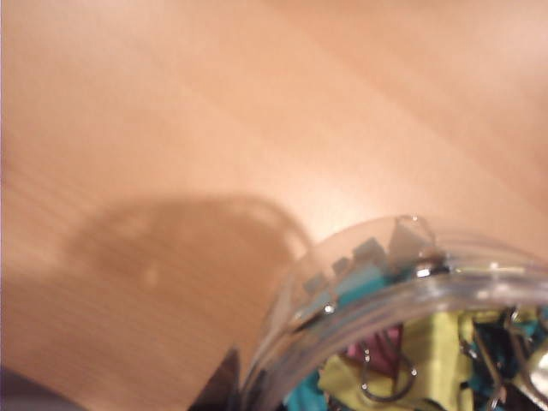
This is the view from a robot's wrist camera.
The z-distance from the camera to pixel (310, 204) is 21.4 centimeters.
The actual distance between pixel (310, 204) and pixel (527, 193) is close to 14.5 centimeters.
Of pixel (527, 193) and pixel (98, 222), the more remote from the camera is pixel (527, 193).
Relative to the camera, pixel (494, 245) sits at a depth of 24.3 centimeters.
The segment joining pixel (32, 236) and pixel (7, 356) has a length of 5.7 centimeters.
